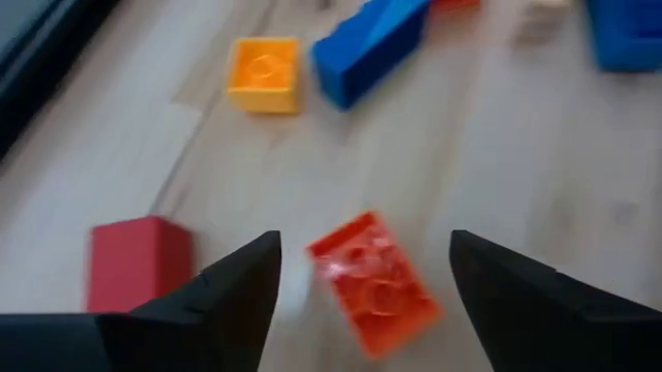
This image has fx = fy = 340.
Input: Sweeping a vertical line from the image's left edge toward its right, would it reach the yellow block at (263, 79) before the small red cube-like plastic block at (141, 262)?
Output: no
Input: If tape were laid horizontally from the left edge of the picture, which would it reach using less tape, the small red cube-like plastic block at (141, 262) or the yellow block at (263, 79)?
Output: the small red cube-like plastic block
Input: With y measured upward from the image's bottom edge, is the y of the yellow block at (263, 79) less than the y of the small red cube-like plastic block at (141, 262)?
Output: no
